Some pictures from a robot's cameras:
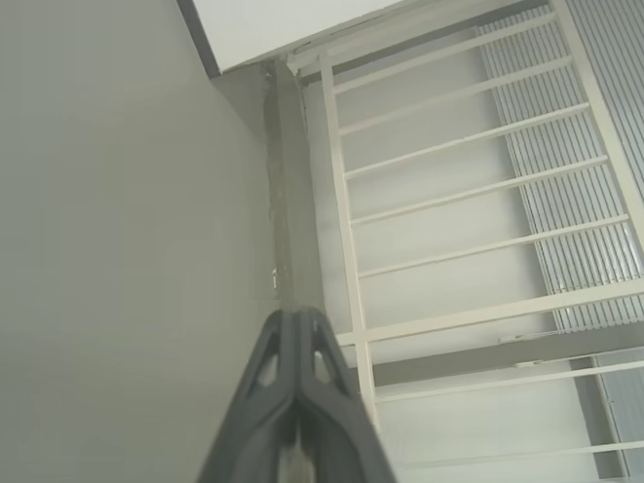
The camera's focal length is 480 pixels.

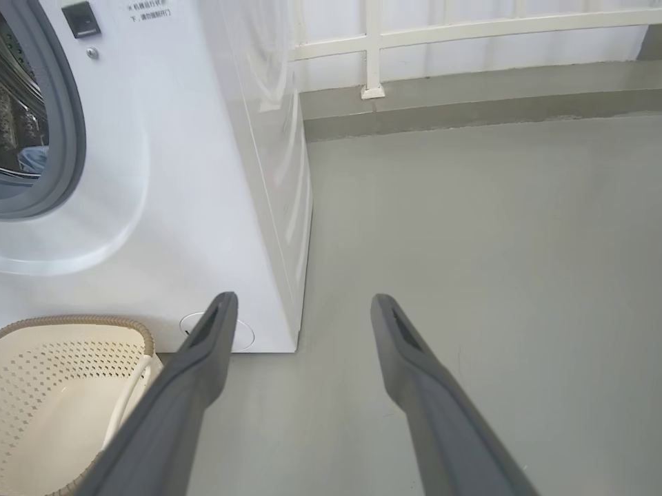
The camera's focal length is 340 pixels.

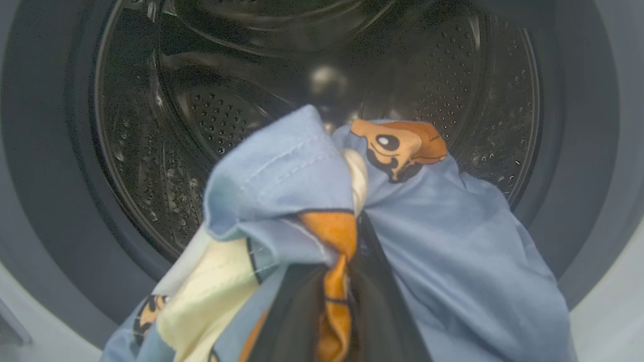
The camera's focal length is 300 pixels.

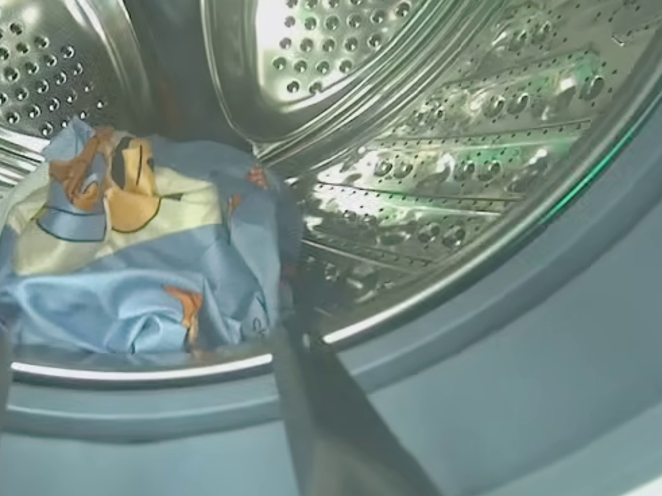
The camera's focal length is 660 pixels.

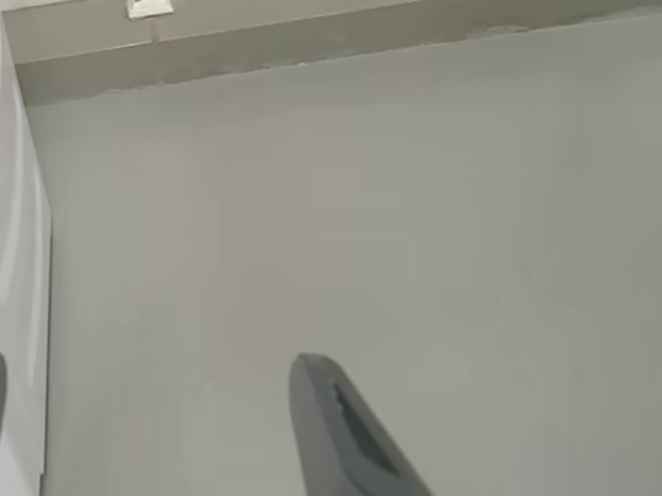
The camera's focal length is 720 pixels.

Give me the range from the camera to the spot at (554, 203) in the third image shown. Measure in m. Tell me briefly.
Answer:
Maybe 0.150 meters.
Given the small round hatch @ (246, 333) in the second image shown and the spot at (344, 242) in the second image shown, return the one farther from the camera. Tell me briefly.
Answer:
The spot at (344, 242) in the second image shown.
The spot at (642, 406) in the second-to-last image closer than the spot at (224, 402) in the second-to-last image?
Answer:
yes
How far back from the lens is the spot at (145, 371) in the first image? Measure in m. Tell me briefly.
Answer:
The depth is 0.812 meters.
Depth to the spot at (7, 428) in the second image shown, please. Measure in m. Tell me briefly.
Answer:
Close to 0.415 meters.
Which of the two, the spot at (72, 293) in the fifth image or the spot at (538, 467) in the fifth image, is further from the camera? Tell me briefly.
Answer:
I'd go with the spot at (72, 293) in the fifth image.
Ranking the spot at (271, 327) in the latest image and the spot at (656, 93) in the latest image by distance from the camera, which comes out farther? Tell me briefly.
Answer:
The spot at (656, 93) in the latest image lies farther out.
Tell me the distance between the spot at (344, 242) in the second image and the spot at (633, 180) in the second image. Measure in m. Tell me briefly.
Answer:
Close to 0.614 meters.
